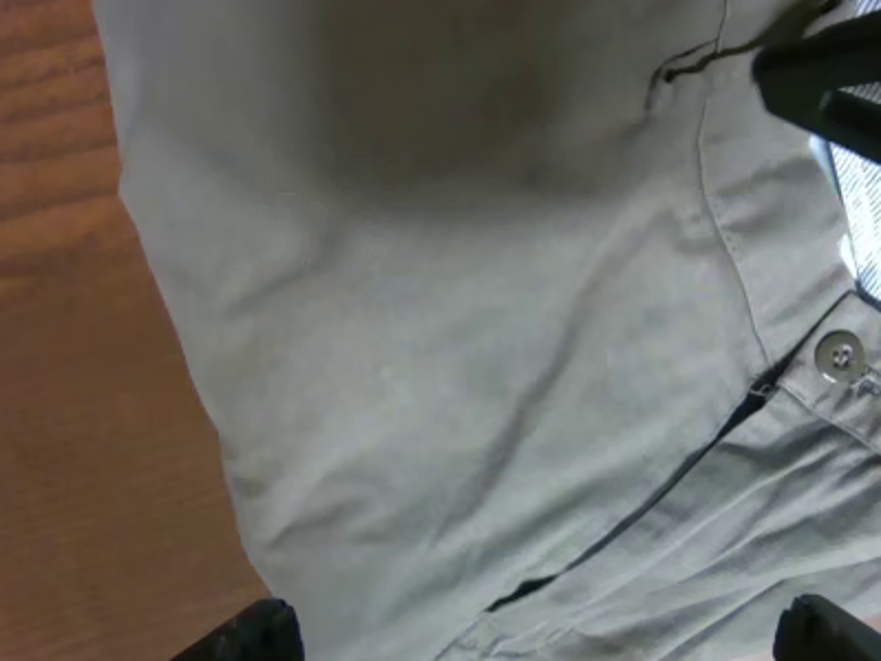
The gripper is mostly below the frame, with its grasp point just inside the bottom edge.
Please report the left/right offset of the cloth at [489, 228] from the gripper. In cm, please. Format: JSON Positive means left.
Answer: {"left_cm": 1.3}
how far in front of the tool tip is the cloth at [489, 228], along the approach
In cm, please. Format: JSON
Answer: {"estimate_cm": 11.4}
